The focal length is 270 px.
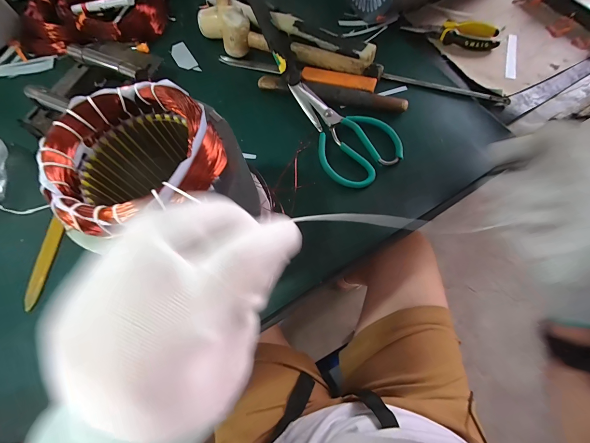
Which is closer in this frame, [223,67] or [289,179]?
[289,179]

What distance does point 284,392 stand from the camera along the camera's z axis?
46.8 centimetres

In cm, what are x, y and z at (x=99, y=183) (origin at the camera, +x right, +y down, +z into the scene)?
(-17.7, -3.4, 25.1)

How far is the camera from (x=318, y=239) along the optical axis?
347 mm

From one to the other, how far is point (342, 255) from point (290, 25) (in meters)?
0.399

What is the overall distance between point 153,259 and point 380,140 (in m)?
0.363

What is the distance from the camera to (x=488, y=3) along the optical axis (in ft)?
1.743

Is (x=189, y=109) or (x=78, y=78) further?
(x=78, y=78)

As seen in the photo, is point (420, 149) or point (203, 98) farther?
point (203, 98)

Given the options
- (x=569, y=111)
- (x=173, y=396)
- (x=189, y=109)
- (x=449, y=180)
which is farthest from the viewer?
(x=569, y=111)

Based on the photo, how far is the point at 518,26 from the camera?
473 millimetres

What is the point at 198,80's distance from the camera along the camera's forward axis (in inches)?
18.66

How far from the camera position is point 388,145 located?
0.389m

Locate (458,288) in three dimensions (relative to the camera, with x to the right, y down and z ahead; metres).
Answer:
(0.686, 0.278, 1.141)

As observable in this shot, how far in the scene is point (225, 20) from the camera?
1.429 feet

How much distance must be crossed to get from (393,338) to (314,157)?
1.155 feet

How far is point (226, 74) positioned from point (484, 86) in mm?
423

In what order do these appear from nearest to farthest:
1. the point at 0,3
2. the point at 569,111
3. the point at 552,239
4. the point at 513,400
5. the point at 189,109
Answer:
the point at 189,109
the point at 552,239
the point at 569,111
the point at 0,3
the point at 513,400

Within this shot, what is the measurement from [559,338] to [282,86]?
17.72 inches

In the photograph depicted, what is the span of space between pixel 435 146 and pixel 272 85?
0.264 metres

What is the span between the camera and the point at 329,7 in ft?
2.025

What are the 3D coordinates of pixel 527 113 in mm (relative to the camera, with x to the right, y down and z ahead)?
(364, -170, 427)

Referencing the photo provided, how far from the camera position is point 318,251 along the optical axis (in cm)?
34.6
